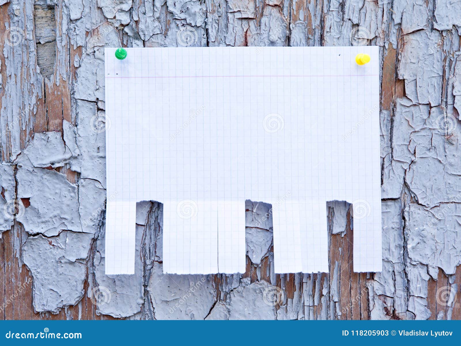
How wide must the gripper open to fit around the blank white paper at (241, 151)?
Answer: 203 mm.
